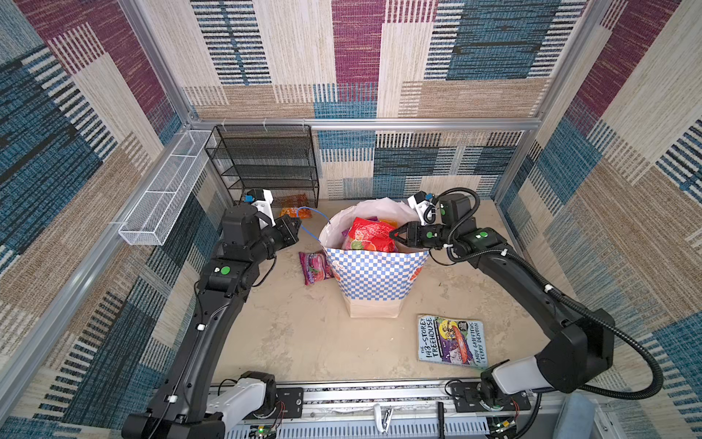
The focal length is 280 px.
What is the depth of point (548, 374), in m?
0.473
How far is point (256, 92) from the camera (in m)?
0.894
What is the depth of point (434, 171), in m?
1.184
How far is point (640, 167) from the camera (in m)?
0.647
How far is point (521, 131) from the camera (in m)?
1.046
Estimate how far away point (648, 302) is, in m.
0.634
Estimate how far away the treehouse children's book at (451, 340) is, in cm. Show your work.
Physical size ≈ 19.7 cm
Endpoints: (417, 337), (485, 344)
Apparent size = √((485 − 417)² + (344 − 337)²) = 68 px
Distance from the camera = focal length × physical size ÷ apparent size = 280 × 19.7 ÷ 68 = 81.1 cm
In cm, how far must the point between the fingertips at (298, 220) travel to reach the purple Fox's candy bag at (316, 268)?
31.6
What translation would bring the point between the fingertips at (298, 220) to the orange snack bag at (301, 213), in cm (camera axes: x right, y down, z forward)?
-7.8, -4.3, 45.9
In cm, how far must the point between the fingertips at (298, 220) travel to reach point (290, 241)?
11.0
